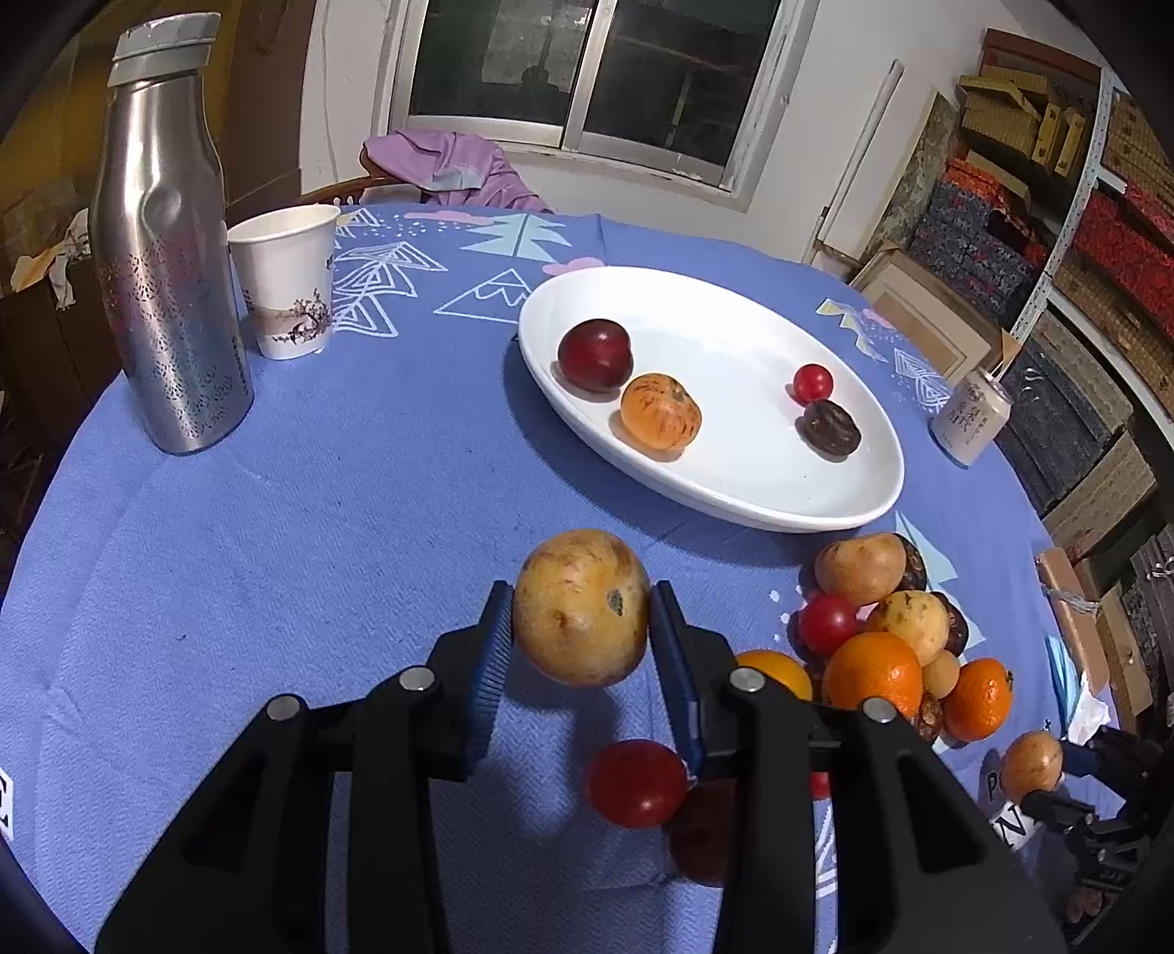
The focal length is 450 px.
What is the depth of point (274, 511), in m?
0.164
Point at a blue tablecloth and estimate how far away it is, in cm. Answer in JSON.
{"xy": [293, 551], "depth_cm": 15.5}
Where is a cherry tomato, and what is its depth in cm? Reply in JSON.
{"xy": [812, 382], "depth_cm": 28.4}
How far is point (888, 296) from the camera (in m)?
1.153
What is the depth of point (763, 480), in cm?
23.2
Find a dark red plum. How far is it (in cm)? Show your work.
Pixel: (596, 354)
Edges: (590, 320), (599, 396)
Apparent span = √((599 - 590)² + (396 - 320)²) = 77 px
Physical span ≈ 4.1 cm
Depth = focal length × physical span / apparent span = 450 × 4.1 / 77 = 24.0 cm
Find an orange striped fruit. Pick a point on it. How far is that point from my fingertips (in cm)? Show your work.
Where the fingertips would meet: at (579, 601), depth ≈ 13.1 cm
Orange striped fruit: at (660, 412), depth ≈ 20.4 cm
Ahead = object depth - fingertip depth = 20.4 - 13.1 = 7.3 cm
Right of the fingertips ≈ 3.7 cm
Down from the fingertips ≈ -6.8 cm
Distance = √(ahead² + right² + down²) = √(7.3² + 3.7² + (-6.8)²) = 10.6 cm
